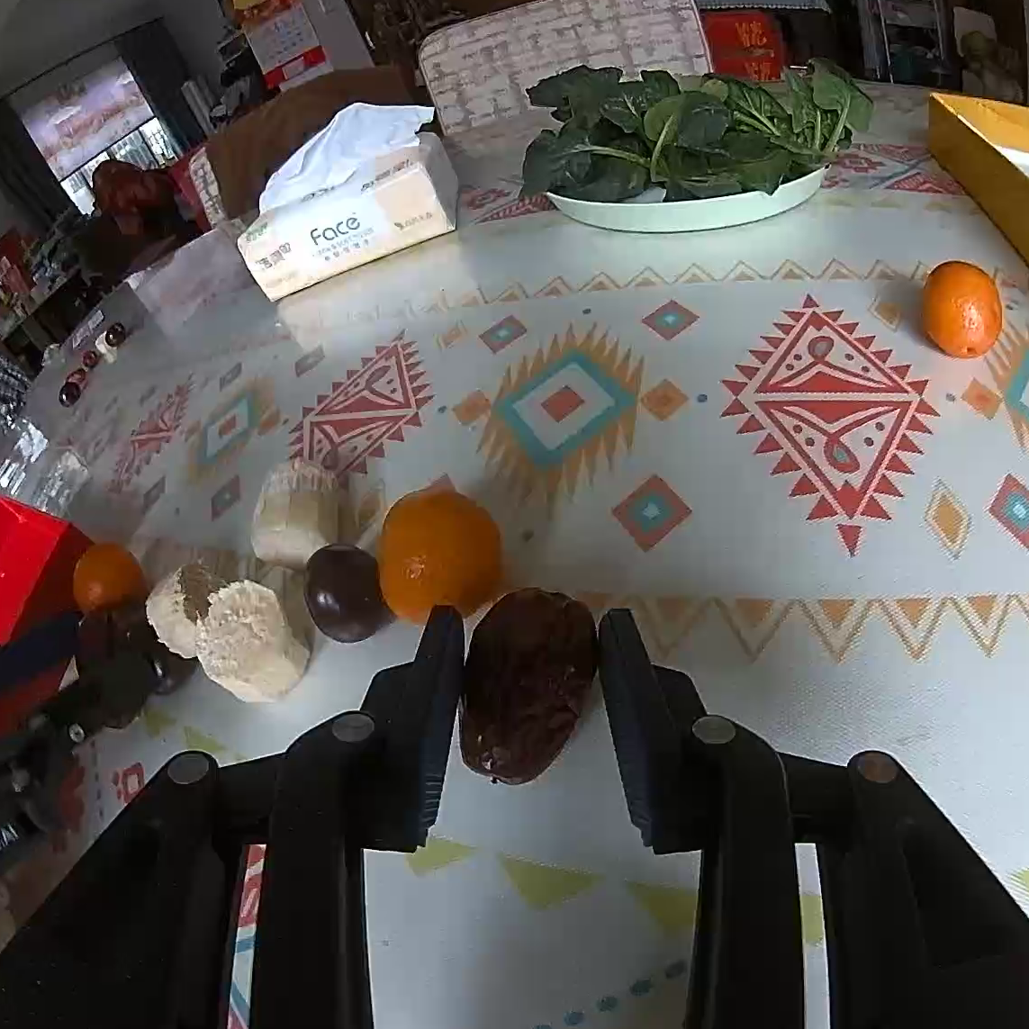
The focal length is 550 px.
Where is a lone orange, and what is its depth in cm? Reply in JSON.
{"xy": [962, 310], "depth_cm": 13.0}
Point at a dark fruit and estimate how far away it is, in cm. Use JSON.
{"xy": [346, 593], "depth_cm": 14.2}
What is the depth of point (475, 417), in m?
0.201
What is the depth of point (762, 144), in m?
0.195
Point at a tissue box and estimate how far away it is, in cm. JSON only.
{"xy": [355, 220], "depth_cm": 30.0}
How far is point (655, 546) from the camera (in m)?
0.146
